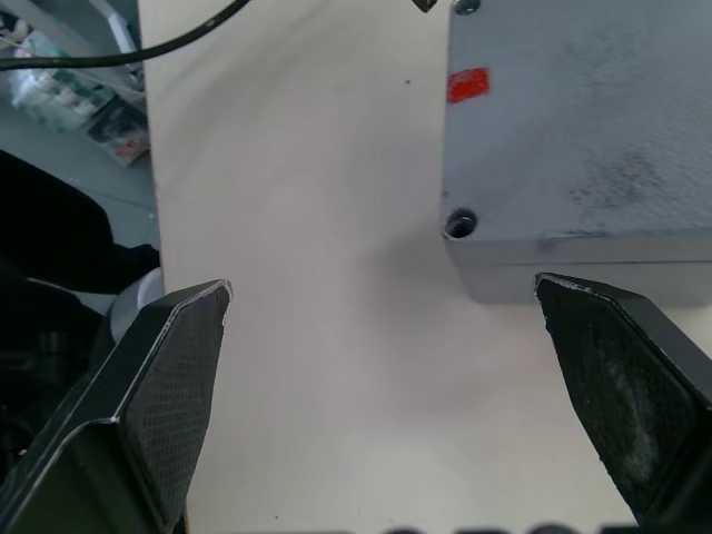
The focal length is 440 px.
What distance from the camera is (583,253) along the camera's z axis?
91 millimetres

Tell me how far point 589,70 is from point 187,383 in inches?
4.28

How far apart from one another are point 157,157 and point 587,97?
8.47 inches

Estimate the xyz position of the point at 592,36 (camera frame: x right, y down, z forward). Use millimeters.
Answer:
(56, -54, 103)

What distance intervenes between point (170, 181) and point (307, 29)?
10.7 centimetres

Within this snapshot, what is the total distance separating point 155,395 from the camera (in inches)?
2.49

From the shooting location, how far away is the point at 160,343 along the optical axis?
67 millimetres

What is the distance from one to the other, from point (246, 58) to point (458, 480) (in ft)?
0.738

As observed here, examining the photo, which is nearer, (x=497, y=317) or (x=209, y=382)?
(x=209, y=382)

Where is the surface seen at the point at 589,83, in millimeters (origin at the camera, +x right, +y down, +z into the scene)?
(53, -41, 99)

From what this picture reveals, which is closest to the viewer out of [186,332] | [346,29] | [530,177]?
[186,332]

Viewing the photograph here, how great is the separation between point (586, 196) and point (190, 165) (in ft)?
0.635

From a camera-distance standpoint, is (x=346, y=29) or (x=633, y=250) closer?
(x=633, y=250)

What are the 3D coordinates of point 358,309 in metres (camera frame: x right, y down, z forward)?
(0.001, 0.017, 0.160)

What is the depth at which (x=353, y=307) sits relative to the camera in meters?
0.161

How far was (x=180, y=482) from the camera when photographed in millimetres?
71

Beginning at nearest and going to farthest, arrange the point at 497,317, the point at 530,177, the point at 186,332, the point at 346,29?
1. the point at 186,332
2. the point at 530,177
3. the point at 497,317
4. the point at 346,29

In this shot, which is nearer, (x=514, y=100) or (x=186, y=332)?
(x=186, y=332)

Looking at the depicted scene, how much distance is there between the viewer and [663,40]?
9.5cm

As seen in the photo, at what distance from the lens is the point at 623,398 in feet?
0.230

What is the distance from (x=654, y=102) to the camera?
9.1 centimetres

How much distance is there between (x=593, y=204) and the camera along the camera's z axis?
0.089 meters

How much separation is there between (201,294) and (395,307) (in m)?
0.082
